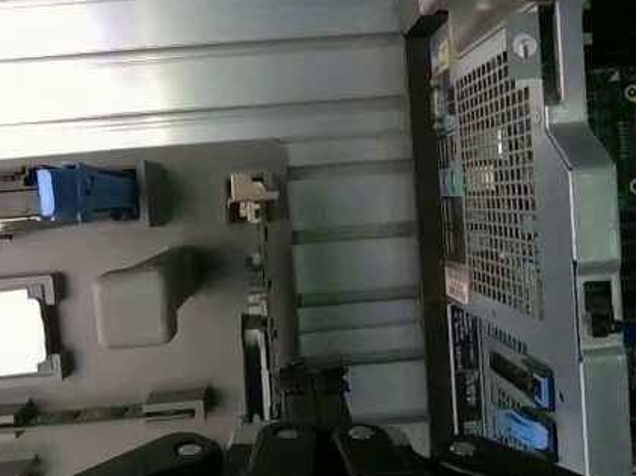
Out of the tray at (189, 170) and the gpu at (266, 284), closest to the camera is the gpu.
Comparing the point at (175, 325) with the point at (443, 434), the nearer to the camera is the point at (175, 325).
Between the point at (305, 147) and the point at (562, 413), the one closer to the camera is the point at (562, 413).
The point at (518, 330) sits 0.264 m from the camera.
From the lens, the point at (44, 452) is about 0.361 m away.
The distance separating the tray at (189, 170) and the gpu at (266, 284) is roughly 0.111 m.
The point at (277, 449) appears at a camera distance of 0.104 m.
